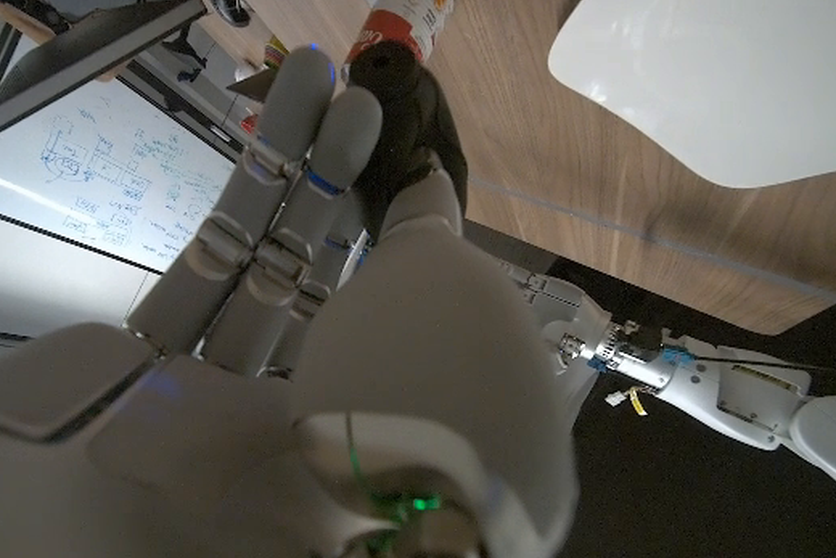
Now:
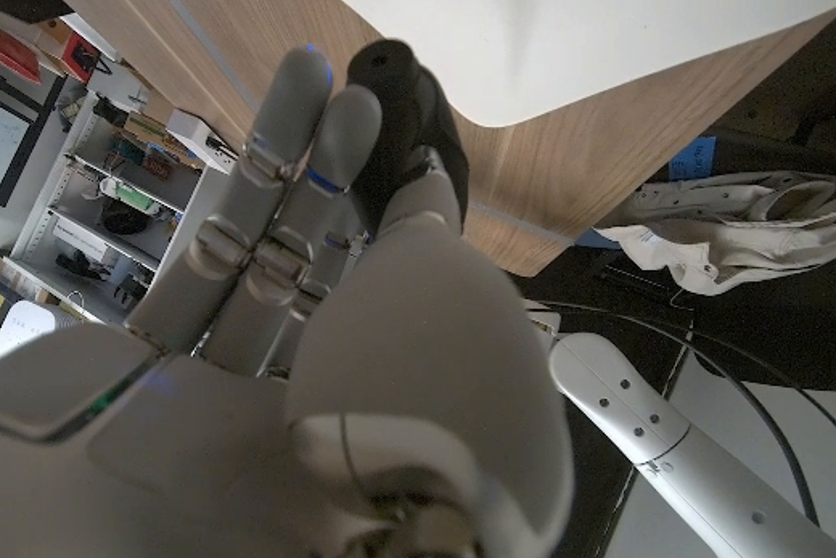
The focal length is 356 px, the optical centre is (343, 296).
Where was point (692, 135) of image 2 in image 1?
out of view
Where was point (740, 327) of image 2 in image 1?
out of view
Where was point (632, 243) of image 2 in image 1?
out of view
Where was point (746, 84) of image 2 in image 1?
out of view
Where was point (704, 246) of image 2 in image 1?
out of view
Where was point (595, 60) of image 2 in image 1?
out of view
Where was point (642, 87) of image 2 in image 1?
out of view
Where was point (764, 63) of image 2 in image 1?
out of view
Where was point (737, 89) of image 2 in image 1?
out of view
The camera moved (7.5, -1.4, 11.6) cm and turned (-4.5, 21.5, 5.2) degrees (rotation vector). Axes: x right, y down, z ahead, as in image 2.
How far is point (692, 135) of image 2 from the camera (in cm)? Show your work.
In image 1: out of view, so can't triangulate
Depth by eye ≈ 23.1 cm
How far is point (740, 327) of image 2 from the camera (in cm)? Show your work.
In image 1: out of view, so can't triangulate
Depth by eye ≈ 90.9 cm
